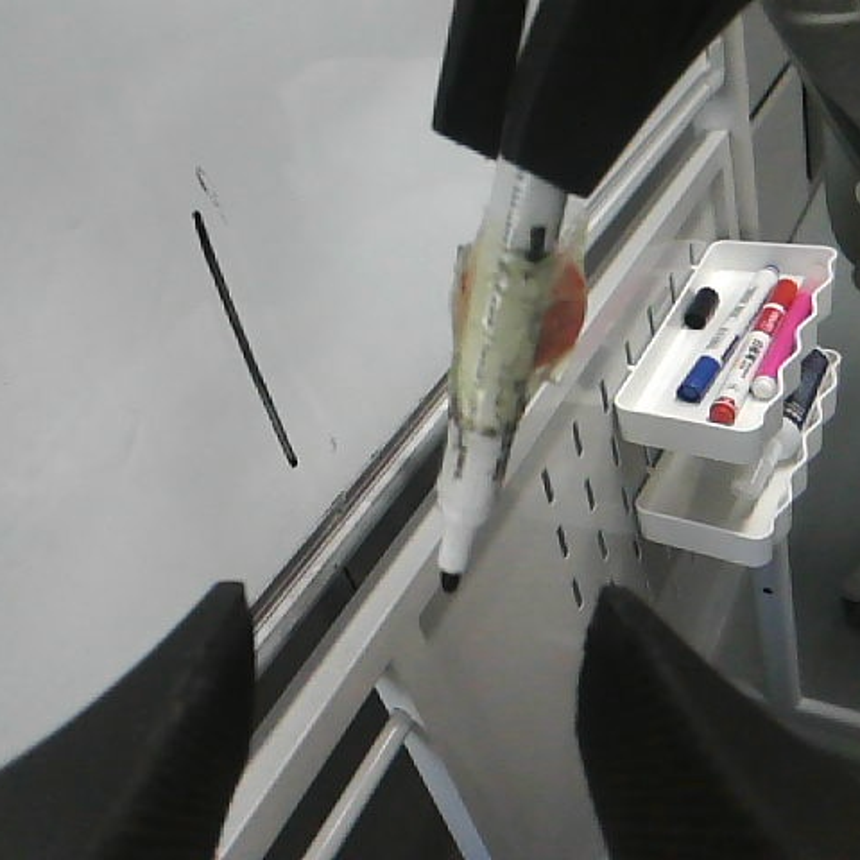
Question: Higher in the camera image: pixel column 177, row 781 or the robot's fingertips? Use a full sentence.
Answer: The robot's fingertips are higher in the camera image.

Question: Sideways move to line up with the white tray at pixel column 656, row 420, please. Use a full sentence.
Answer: Lining my fingers up with the white tray at pixel column 656, row 420 takes a sideways move of 141 millimeters right.

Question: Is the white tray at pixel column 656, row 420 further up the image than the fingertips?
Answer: Yes.

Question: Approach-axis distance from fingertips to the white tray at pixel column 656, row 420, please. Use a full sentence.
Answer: Along the tool axis, the white tray at pixel column 656, row 420 sits beyond the tool tip by 372 millimeters.

